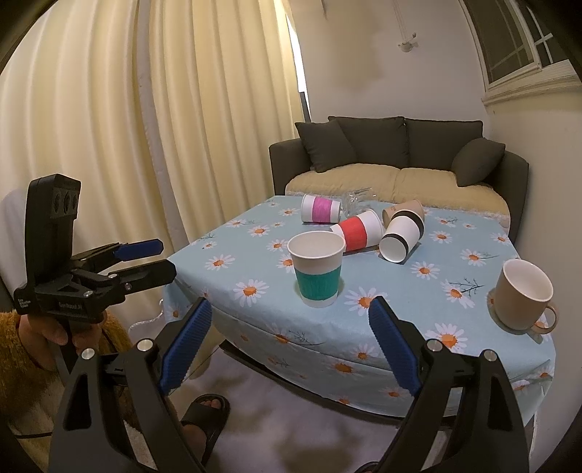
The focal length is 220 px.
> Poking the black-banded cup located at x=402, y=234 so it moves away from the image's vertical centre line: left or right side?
left
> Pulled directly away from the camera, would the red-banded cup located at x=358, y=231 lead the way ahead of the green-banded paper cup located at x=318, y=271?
yes
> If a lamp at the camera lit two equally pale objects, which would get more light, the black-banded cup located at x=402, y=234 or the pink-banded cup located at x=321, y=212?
the black-banded cup
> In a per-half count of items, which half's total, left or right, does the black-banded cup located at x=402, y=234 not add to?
left
